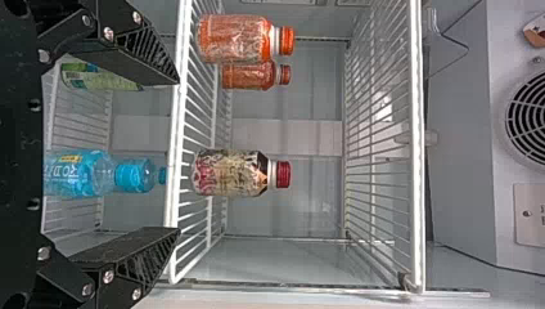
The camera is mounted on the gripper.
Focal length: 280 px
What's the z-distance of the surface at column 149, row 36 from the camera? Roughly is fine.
16 cm
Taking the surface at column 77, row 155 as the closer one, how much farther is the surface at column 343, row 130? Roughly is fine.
29 cm
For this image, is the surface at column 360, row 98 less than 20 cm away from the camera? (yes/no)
no
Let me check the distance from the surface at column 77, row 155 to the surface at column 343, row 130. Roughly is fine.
51 cm
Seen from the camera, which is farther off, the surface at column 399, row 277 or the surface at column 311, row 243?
the surface at column 311, row 243
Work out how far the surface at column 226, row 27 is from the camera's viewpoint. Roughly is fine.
36 cm
